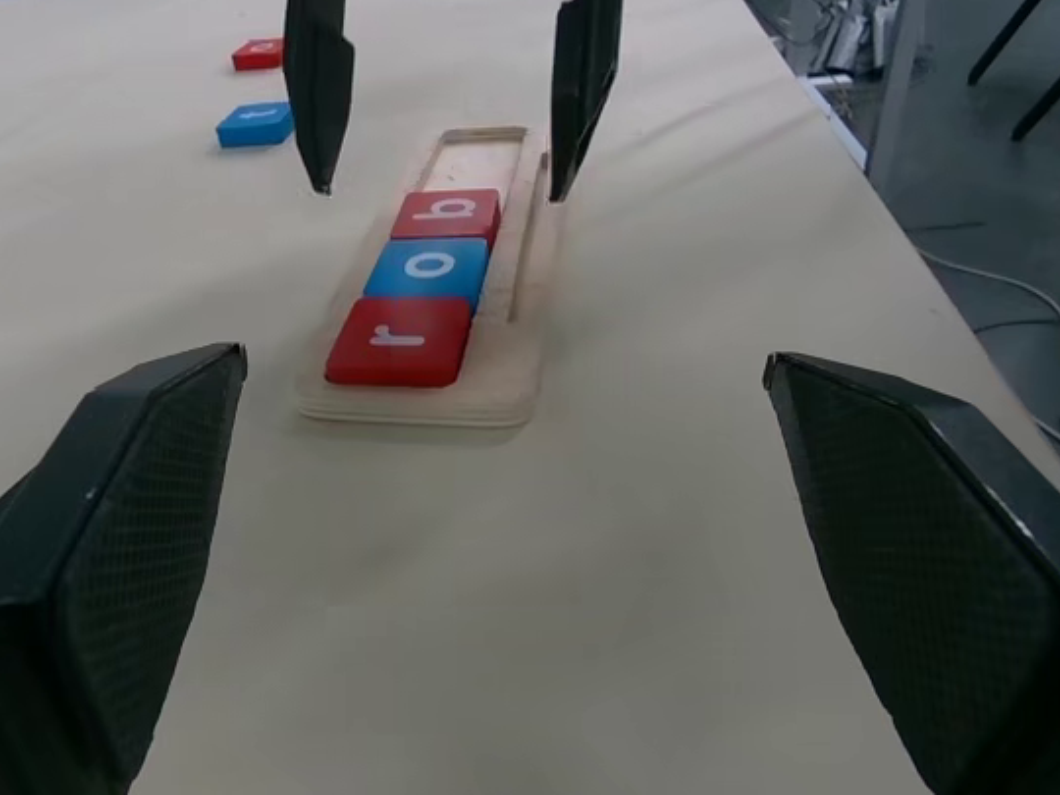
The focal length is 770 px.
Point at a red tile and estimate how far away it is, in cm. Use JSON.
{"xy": [399, 342], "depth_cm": 20.9}
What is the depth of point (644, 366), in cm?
20.8
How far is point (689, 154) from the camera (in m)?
0.31
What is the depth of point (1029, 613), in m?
0.06
